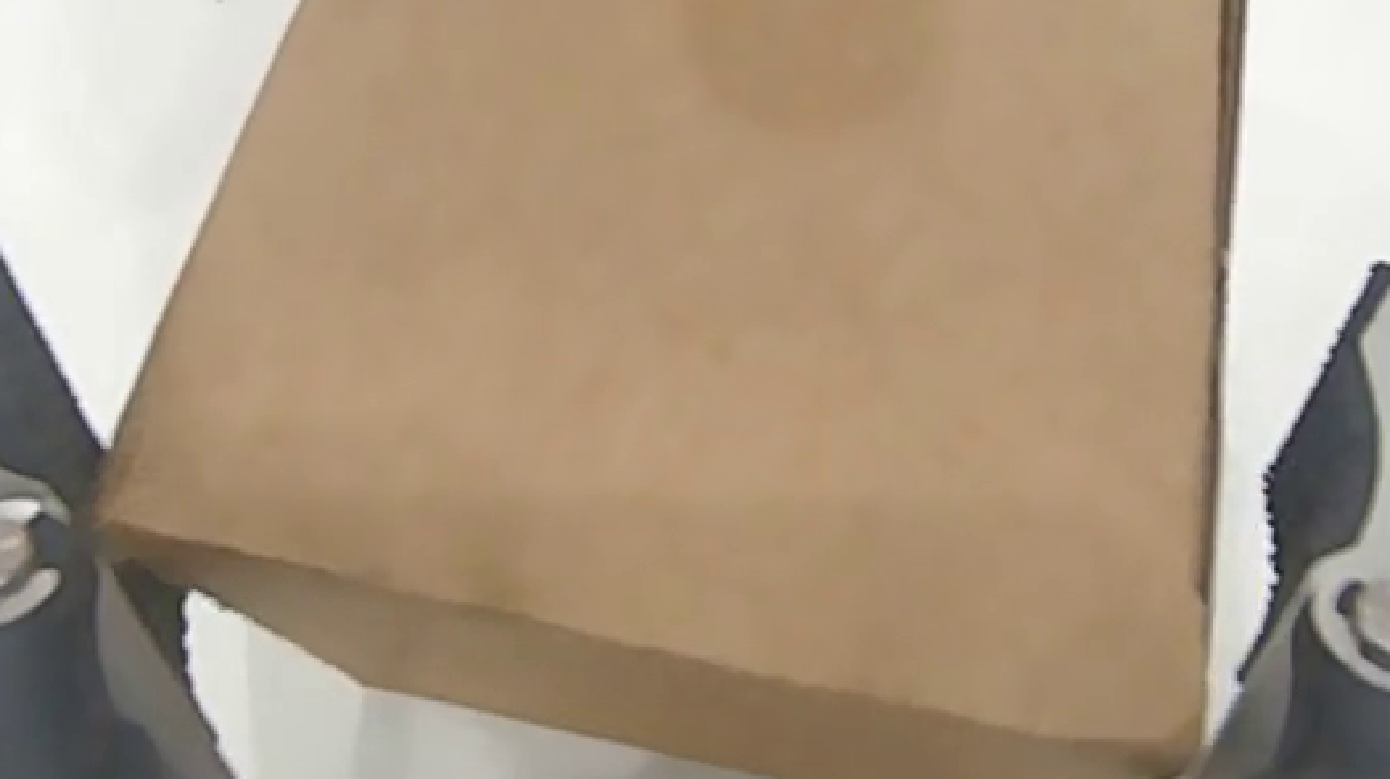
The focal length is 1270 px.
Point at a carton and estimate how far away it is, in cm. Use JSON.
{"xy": [765, 72], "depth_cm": 9.7}
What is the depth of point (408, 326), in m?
0.087
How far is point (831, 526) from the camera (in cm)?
8.1
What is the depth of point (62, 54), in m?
0.208
